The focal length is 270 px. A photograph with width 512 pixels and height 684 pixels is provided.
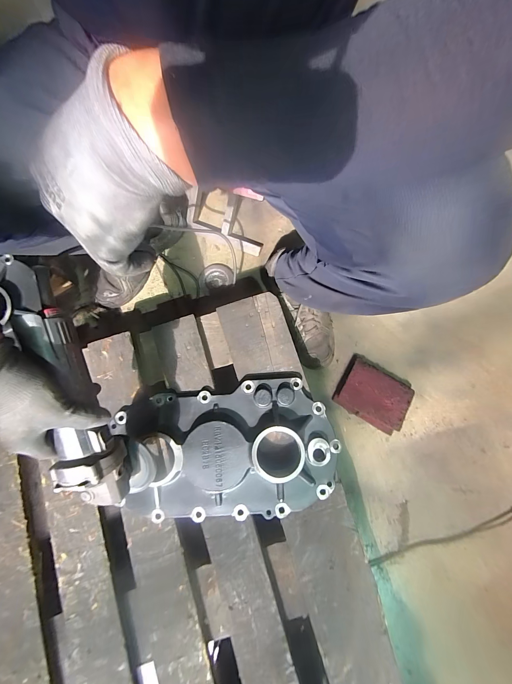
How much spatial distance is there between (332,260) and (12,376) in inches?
13.36

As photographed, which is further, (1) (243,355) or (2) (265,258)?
(2) (265,258)

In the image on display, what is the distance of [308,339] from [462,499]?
48.2 centimetres

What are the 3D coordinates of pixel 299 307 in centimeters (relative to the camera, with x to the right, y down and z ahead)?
(9.2, -7.2, 57.6)

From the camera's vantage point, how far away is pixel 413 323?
26.81 inches

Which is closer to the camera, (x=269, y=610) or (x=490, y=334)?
(x=269, y=610)

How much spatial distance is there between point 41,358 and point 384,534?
706 mm

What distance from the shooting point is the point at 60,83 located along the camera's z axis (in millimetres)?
326

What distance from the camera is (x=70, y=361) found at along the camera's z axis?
32.3cm

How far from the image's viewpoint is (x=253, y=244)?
2.231 ft

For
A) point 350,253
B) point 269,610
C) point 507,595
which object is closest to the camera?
point 350,253

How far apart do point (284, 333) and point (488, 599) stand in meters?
0.699

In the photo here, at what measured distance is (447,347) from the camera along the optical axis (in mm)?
666

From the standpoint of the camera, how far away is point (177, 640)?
44.3 cm

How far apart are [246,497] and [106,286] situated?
54.7 cm

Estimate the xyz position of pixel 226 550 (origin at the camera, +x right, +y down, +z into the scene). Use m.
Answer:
(-0.050, 0.355, 0.467)

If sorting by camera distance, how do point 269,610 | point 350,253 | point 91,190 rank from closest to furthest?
1. point 91,190
2. point 350,253
3. point 269,610

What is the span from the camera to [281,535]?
0.481m

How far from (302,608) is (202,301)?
62.8 cm

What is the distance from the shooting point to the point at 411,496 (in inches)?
23.66

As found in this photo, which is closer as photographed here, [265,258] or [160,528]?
[160,528]

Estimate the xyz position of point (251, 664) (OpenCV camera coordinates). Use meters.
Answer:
(-0.007, 0.511, 0.436)

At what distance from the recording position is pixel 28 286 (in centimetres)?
53.9
